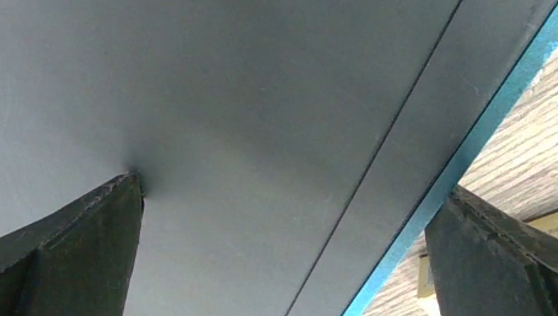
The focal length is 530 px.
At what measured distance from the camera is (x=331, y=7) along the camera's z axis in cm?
10.2

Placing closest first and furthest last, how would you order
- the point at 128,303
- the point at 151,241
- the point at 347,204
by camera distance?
the point at 347,204 → the point at 151,241 → the point at 128,303

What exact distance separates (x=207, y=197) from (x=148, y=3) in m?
0.057

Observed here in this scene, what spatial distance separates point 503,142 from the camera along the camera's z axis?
0.165 metres

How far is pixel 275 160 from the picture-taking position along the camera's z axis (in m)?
0.133

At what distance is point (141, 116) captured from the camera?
133 millimetres

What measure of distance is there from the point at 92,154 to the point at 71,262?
0.178 feet

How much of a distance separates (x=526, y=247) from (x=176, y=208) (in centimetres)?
9.6

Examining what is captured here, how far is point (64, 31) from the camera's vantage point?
4.76 inches

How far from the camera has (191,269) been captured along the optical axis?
0.171 m

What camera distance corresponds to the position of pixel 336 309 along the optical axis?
0.552 ft

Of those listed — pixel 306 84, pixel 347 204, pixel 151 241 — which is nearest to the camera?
pixel 306 84

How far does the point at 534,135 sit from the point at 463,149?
0.190 feet

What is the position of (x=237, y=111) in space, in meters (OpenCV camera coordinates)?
(-0.010, -0.011, 0.125)

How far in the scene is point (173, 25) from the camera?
0.372ft

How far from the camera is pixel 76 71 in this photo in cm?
12.8

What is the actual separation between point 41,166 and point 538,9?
13.5 cm

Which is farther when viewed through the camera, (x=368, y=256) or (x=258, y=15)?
(x=368, y=256)

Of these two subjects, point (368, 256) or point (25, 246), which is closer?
point (25, 246)

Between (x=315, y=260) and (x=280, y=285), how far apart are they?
1.8 centimetres

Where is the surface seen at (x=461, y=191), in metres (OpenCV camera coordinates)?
(0.043, 0.008, 0.126)

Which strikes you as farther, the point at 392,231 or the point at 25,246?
the point at 392,231

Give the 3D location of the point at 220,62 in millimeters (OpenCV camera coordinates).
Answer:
(-13, -21, 117)
